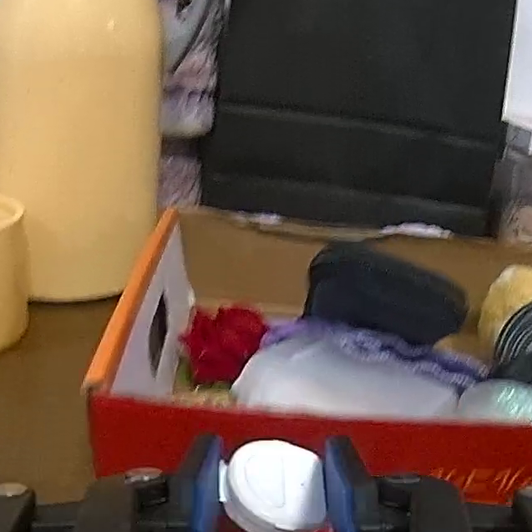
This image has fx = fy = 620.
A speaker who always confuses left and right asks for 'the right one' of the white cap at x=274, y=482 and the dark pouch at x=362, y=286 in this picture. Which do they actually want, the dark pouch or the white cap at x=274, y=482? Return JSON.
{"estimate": "the white cap"}
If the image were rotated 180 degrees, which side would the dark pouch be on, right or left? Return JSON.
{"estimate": "left"}
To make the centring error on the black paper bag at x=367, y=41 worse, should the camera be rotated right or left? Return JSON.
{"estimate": "left"}
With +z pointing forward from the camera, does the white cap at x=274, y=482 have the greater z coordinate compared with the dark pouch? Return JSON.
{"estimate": "no"}
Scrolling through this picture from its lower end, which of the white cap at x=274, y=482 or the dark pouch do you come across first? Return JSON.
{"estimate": "the white cap"}
